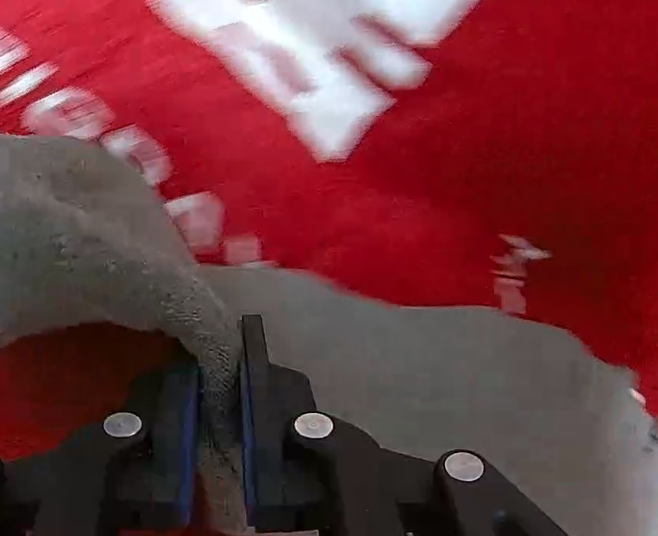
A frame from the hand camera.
- Depth to point x=91, y=34, please. Roughly is fine.
- Point x=91, y=34 sits about 0.22 m away.
- If I drew a straight line from point x=529, y=9 to point x=427, y=20, how long would it be? Roughly is fine.
- Estimated: 0.08 m.
- Camera-to-point x=271, y=443 range? Roughly is fine.
- I'd say 0.08 m.
- is the camera less than 0.2 m away from point x=558, y=187
Return a boolean.
- False
- Quick one: depth of point x=529, y=9? Roughly is fine.
- Estimated at 0.29 m.
- Is point x=593, y=16 less than 0.2 m from the camera? Return a boolean.
- False
